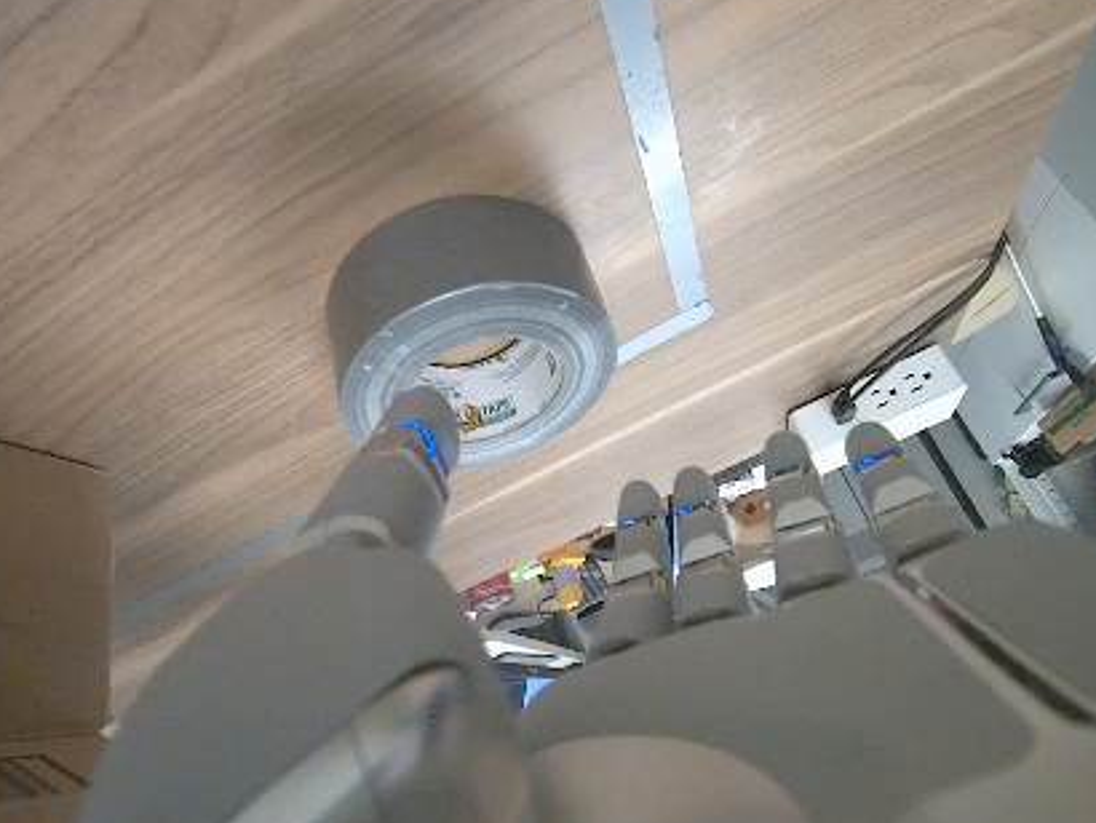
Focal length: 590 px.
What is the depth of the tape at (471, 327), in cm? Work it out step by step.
Physical size ~ 12.2 cm
Edges: (333, 350), (605, 311)
Size in pixels = sqrt((605 - 333)**2 + (350 - 311)**2) = 275 px
Depth = focal length * physical size / size in pixels = 590 * 12.2 / 275 = 26.2 cm
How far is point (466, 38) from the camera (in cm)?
20.8
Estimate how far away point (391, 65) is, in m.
0.208
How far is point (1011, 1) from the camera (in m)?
0.263
